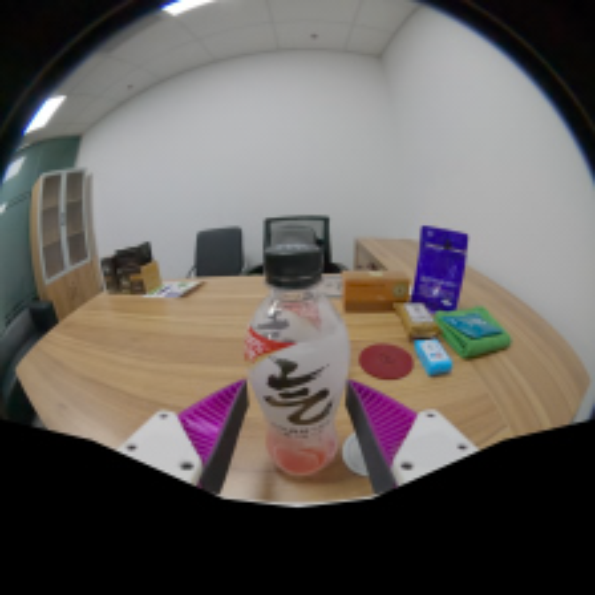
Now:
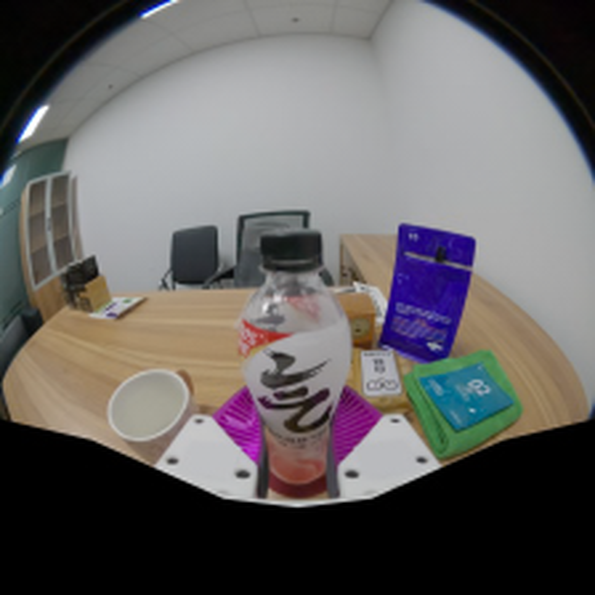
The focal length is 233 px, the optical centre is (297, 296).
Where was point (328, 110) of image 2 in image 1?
[343, 124]
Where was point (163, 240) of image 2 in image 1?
[185, 239]
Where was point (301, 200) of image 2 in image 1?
[320, 205]
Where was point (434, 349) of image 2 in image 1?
[446, 304]
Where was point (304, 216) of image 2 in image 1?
[324, 221]
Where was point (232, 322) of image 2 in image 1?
hidden
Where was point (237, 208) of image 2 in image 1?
[260, 211]
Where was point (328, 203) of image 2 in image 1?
[343, 209]
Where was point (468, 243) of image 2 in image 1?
[464, 237]
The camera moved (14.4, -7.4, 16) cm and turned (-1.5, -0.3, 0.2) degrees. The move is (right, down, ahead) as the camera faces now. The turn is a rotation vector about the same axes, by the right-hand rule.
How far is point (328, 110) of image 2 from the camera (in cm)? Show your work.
In image 1: (343, 124)
Lens distortion: too large to triangulate
Depth by eye ≈ 120.7 cm
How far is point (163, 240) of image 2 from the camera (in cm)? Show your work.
In image 1: (185, 239)
Lens distortion: too large to triangulate
Depth by eye ≈ 161.7 cm
